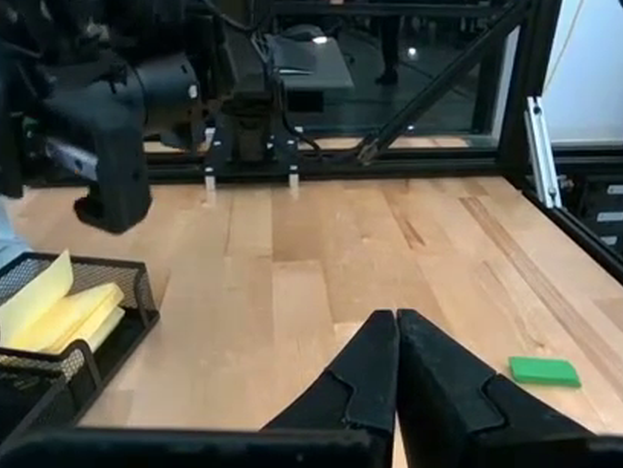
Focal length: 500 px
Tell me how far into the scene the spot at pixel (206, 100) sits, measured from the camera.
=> 36.9 cm
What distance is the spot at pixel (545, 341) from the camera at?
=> 37.6 cm
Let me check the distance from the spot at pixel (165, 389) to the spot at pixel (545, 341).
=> 28.7 cm
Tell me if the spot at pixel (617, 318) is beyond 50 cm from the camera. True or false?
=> false
